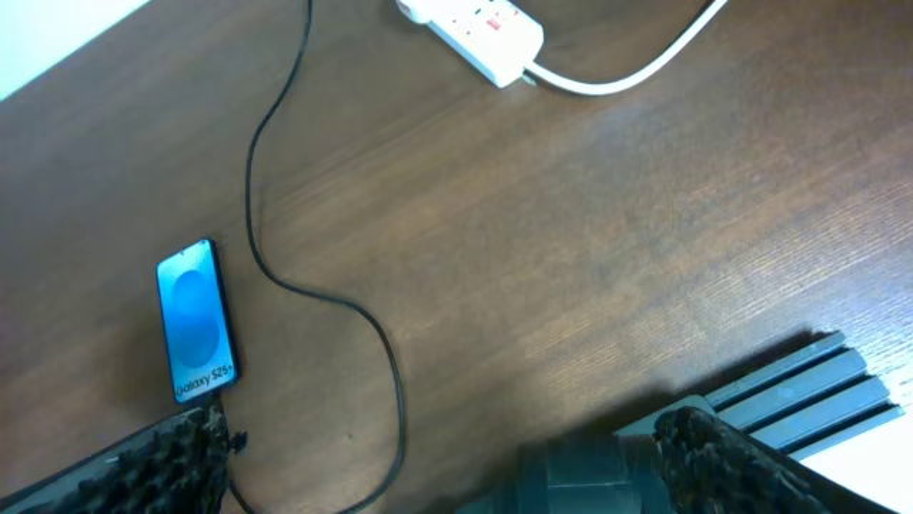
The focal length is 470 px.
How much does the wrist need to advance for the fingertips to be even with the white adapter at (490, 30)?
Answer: 16.6 in
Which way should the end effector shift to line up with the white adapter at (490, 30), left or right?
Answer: Right
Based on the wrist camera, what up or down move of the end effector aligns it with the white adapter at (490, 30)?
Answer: Up 3.3 in
